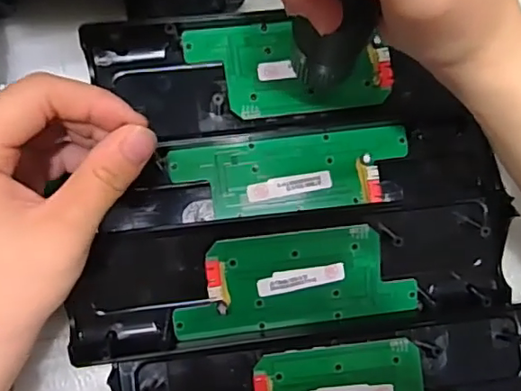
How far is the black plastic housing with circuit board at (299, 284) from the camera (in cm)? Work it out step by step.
Endpoints: (66, 306), (502, 256)
Actual size ≈ 24.6 cm
Size in pixels = √((502 - 66)² + (306 - 256)²) = 439 px
Focal length ≈ 550 px
Depth = focal length · actual size / size in pixels = 550 · 24.6 / 439 = 30.8 cm
